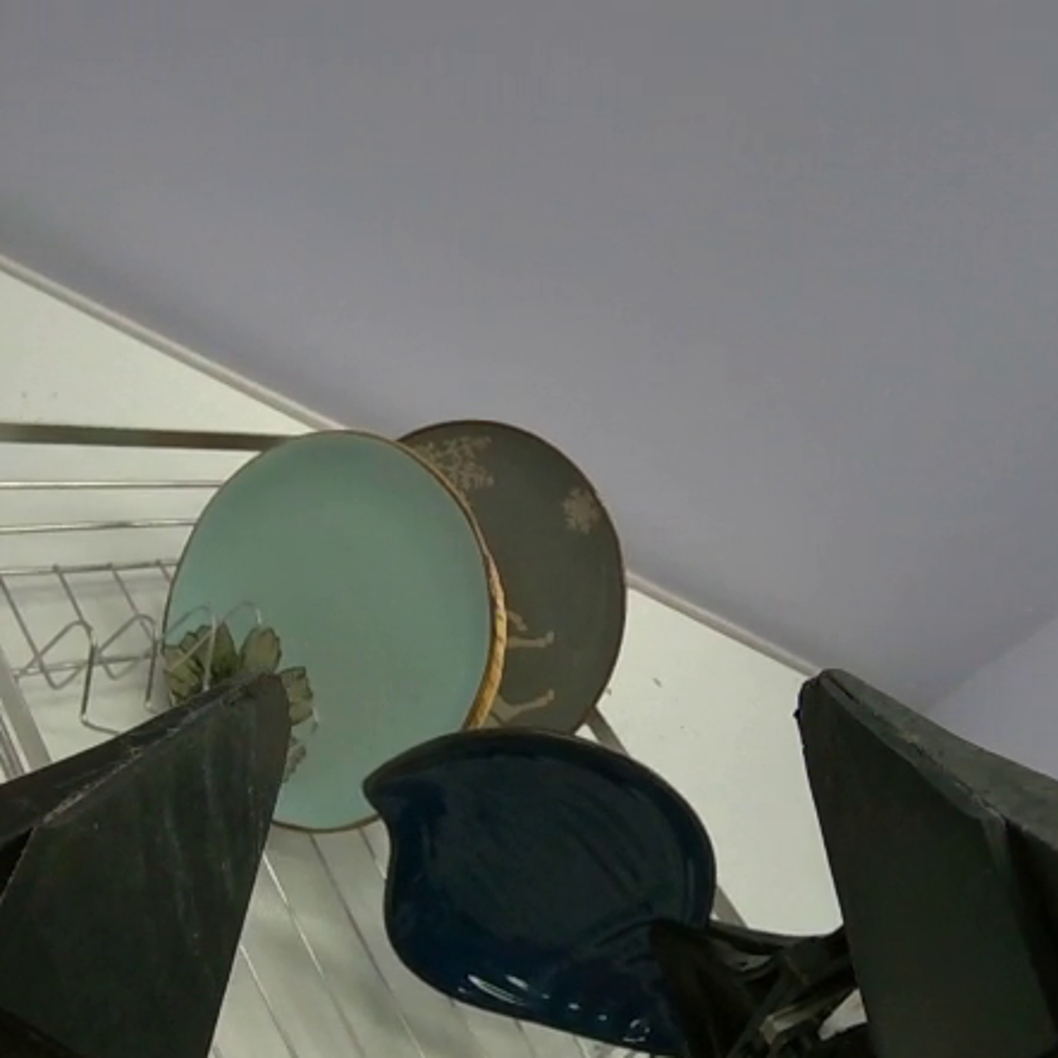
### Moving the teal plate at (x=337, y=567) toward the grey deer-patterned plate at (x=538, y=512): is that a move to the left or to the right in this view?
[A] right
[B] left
A

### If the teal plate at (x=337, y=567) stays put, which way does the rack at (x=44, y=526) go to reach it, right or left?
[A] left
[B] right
B

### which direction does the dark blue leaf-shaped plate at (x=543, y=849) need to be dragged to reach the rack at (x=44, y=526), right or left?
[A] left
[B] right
A

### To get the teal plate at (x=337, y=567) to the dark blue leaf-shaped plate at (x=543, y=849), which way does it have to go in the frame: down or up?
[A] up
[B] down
B

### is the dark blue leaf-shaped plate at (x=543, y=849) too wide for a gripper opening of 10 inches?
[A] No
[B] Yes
A

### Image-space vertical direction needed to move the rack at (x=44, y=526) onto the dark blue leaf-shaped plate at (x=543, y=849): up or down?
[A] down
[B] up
A

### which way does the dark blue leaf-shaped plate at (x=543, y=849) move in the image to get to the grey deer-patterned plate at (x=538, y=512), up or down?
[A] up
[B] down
A

